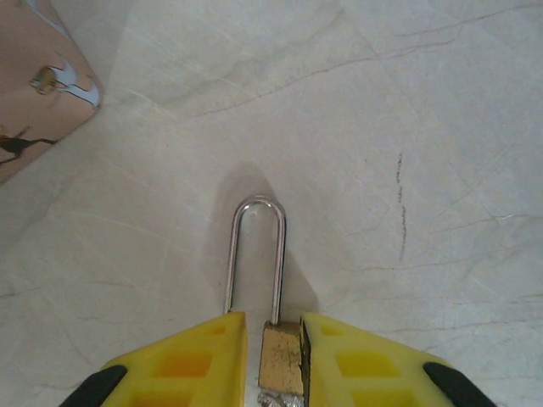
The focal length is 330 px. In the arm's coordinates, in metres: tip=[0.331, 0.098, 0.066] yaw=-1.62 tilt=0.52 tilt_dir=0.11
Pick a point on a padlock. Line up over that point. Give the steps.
Padlock: pixel (282, 357)
Spot straight below the gripper: (282, 291)
Offset right in the picture ≈ 0.000 m
Offset up in the picture ≈ -0.024 m
Picture right, in the arm's axes = (cos(yaw), sin(yaw)) = (cos(-1.62), sin(-1.62)) = (-0.049, -0.999)
Picture up, in the arm's axes = (-sin(yaw), cos(yaw)) = (0.999, -0.049)
Move = offset right × picture right + offset up × picture up = 0.000 × (-0.049, -0.999) + (-0.024) × (0.999, -0.049) = (-0.024, 0.001) m
New position = tip + move = (0.331, 0.098) + (-0.024, 0.001) = (0.307, 0.099) m
Distance to move = √((-0.024)² + 0.001²) = 0.024 m
Lined up already (within 0.02 m)? 0.024 ≥ 0.02, so no
